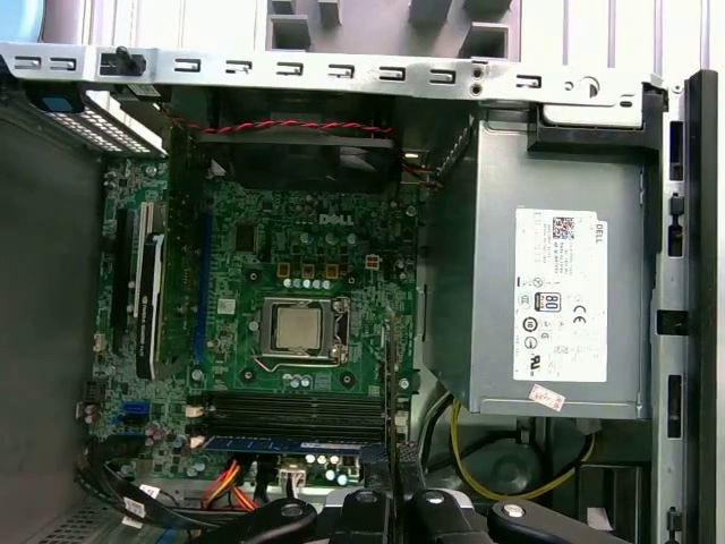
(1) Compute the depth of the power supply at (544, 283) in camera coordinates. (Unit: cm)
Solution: 20.4
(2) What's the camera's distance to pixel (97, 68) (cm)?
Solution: 19.1
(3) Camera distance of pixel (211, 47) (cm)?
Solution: 36.6
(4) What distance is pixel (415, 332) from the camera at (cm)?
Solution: 34.8
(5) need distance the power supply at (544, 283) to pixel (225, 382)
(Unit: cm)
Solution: 24.2
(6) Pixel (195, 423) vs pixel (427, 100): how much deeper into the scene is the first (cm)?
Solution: 13.3
